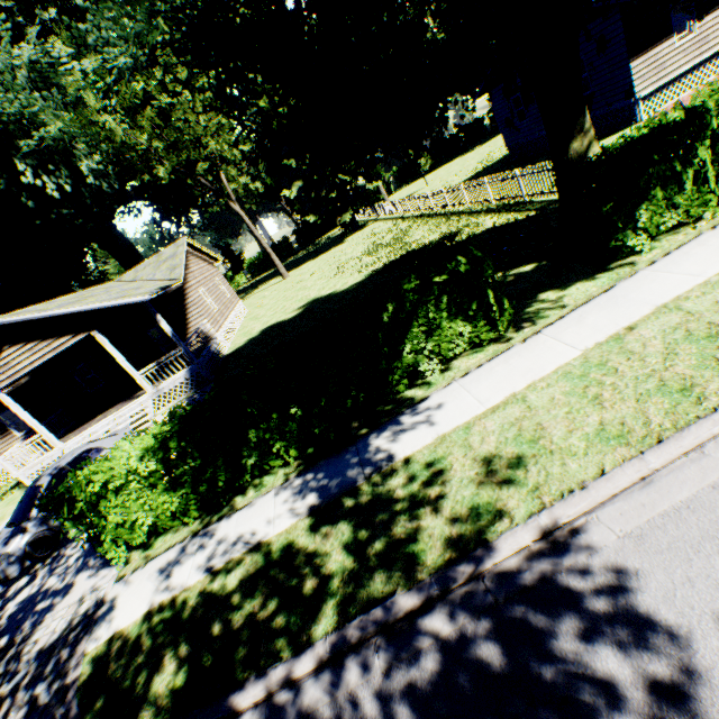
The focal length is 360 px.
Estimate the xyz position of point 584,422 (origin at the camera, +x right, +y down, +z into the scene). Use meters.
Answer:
(2.88, 0.81, 4.59)

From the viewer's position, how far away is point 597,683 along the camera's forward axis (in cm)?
277

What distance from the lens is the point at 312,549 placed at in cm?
515

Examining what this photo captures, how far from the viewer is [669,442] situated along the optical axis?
3863 millimetres

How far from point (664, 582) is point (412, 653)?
2355 millimetres

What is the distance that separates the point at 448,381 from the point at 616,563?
389 cm

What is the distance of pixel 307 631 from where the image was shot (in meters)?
4.18

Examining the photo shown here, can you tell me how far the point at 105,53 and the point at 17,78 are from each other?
23.0 ft

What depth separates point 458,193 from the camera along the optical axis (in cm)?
1977

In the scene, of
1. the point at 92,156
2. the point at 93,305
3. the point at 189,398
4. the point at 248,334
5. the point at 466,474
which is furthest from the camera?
the point at 92,156

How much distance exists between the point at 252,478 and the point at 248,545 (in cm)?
203

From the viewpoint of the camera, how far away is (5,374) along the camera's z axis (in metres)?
15.2

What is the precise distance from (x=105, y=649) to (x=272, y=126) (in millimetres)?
39303

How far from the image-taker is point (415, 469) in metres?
5.44

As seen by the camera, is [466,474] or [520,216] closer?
[466,474]

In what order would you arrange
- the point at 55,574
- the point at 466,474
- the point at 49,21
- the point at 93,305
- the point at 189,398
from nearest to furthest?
1. the point at 466,474
2. the point at 55,574
3. the point at 93,305
4. the point at 189,398
5. the point at 49,21

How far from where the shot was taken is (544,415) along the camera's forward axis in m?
5.03

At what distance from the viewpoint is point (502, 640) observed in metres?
3.28

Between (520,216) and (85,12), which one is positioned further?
(85,12)

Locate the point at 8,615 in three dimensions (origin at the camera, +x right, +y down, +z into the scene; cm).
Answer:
(-815, 593, 834)

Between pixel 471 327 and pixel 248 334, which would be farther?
pixel 248 334

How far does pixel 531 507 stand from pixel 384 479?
2.20 m

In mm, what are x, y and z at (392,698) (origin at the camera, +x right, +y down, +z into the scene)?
(309, 3154, 3348)
